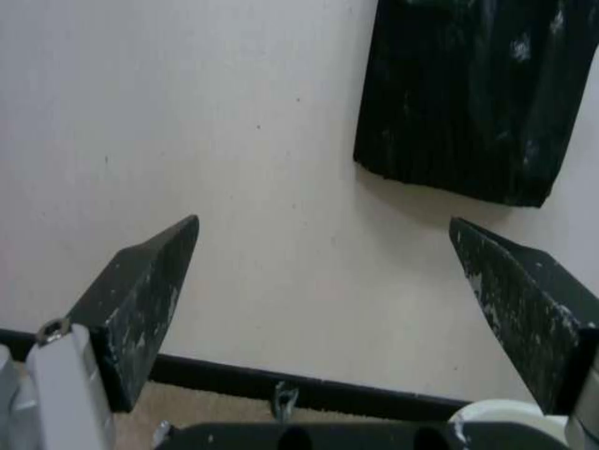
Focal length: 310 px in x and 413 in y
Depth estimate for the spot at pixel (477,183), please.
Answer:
446 millimetres.
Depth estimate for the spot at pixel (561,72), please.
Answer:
399 millimetres.
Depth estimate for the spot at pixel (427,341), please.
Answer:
596 millimetres.
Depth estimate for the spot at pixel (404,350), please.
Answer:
604 millimetres.
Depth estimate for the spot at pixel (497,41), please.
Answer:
391 millimetres.
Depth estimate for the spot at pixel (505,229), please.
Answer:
525 millimetres.
